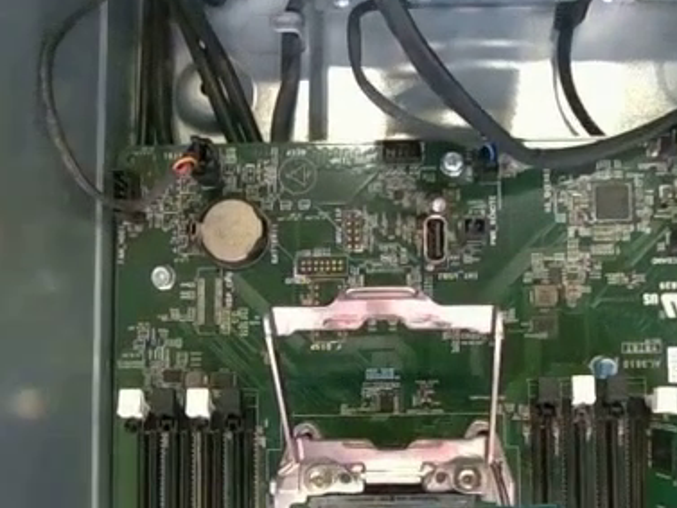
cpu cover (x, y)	(383, 309)
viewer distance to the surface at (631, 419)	8.2 inches
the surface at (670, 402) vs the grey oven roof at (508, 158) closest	Can't see any grey oven roof
